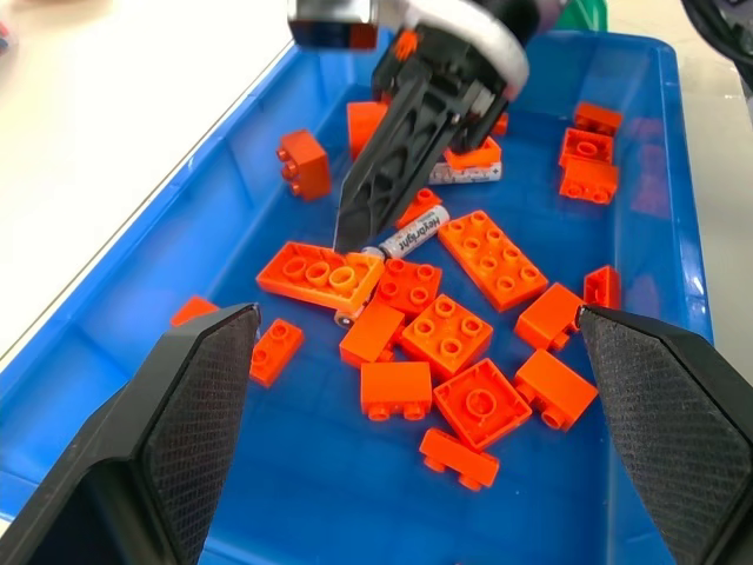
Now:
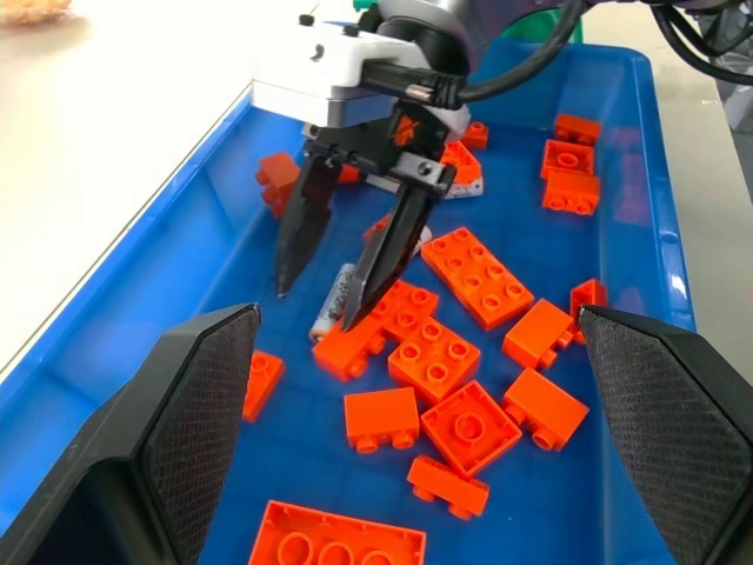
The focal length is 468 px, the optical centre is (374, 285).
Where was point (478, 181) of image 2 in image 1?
[496, 166]
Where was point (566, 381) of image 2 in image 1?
[577, 364]
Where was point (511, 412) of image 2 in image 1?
[522, 390]
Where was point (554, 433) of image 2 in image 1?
[564, 413]
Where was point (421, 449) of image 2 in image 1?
[433, 421]
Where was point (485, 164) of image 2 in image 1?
[504, 149]
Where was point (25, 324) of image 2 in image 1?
[49, 287]
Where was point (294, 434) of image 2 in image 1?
[309, 403]
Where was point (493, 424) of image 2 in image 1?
[504, 401]
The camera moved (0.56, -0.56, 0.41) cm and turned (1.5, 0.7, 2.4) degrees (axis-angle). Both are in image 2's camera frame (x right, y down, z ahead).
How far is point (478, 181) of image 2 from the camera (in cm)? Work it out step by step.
Same point in image 1: (496, 166)
Lens distortion: small
Without the rotation = (496, 166) rotated by (-1.5, -0.7, -2.4) degrees = (484, 174)
Disparity in y = 174 - 181 = -7 px, too small to triangulate
Estimated depth ~ 27.4 cm
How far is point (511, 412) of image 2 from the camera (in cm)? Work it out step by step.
Same point in image 1: (522, 390)
Lens distortion: small
Without the rotation = (522, 390) rotated by (-1.5, -0.7, -2.4) degrees = (521, 396)
Disparity in y = 396 - 412 = -16 px
Pixels from centre = 396 - 285 = 111 px
Depth = (focal length * move down - pixels from centre * move ahead) / disparity = (468 * (-0.56) - 111 * 0.41) / (-16) = (-262.08 - 45.51) / (-16) = -307.59 / (-16) = 19.2 cm
